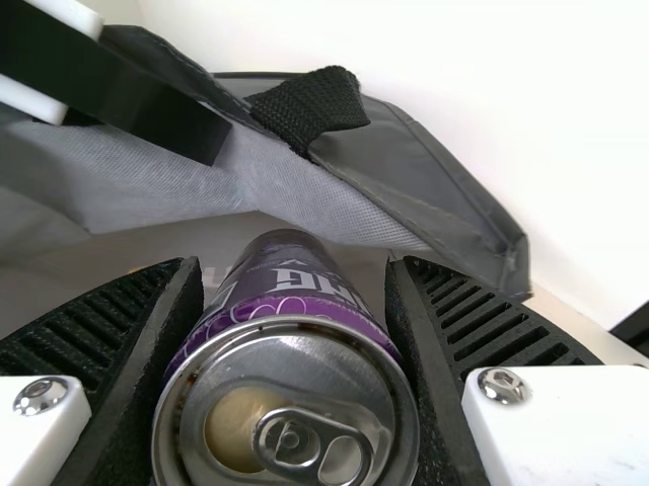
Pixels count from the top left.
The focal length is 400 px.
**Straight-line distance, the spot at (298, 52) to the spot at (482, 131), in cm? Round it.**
24 cm.

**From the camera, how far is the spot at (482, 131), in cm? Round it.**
36 cm.

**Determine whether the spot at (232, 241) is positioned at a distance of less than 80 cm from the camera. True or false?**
True.

